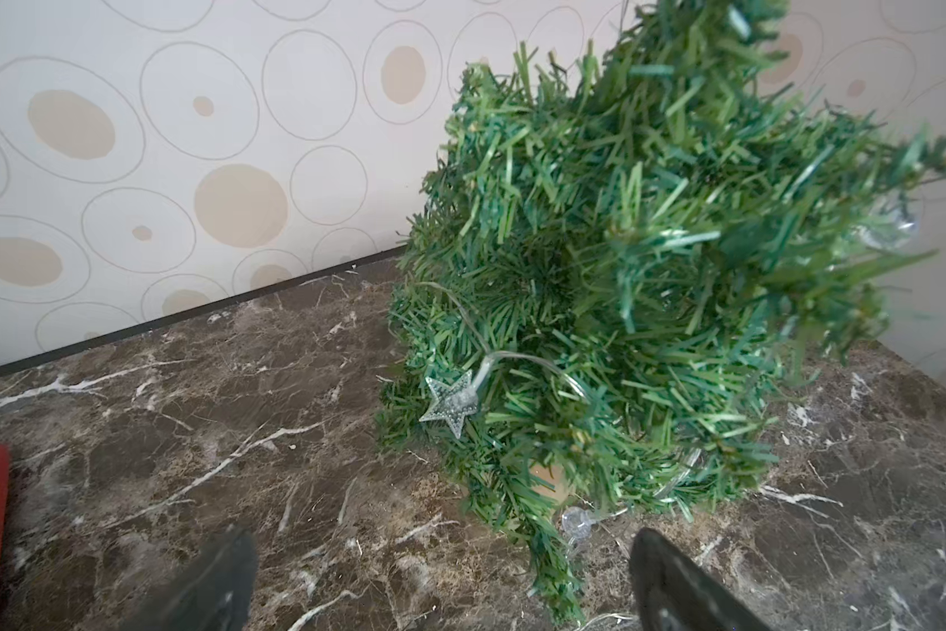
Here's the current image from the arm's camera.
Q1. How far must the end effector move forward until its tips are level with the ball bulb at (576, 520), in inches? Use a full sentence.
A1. For the fingertips to be even with the ball bulb at (576, 520), the arm must advance 7.2 inches.

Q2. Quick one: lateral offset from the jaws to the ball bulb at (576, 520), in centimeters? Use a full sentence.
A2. The TCP must translate sideways to align with the ball bulb at (576, 520), by 12.8 centimeters to the right.

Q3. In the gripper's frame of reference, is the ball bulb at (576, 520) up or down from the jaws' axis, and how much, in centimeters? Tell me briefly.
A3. Move the gripper 22.2 centimeters down.

